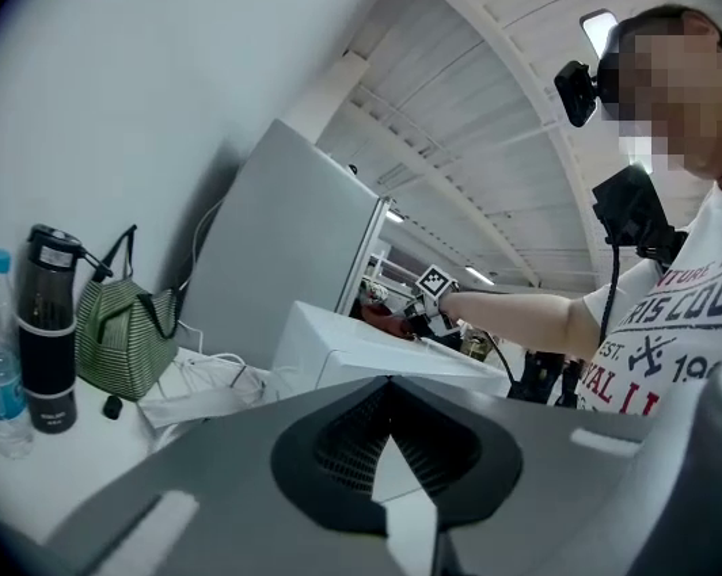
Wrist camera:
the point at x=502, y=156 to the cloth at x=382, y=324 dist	232.0 cm
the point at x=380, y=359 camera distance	23.4 cm
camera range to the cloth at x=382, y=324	52.5 cm
